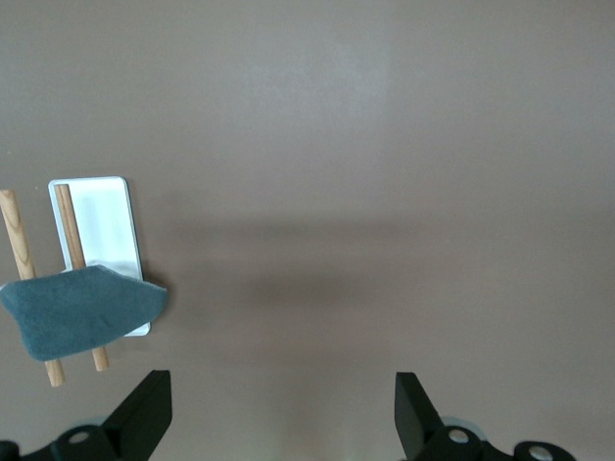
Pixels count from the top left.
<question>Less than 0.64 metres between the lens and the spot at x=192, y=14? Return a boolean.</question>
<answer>True</answer>
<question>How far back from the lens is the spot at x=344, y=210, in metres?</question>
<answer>It's about 0.534 metres away.</answer>
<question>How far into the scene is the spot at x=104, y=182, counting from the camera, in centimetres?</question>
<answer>It's roughly 52.3 centimetres from the lens.</answer>
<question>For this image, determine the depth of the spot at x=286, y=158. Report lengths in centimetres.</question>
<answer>51.8 centimetres from the camera.</answer>
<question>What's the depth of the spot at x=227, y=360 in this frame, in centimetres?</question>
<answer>It's about 59.1 centimetres away.</answer>
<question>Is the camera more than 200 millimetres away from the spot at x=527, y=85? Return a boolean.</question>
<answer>True</answer>
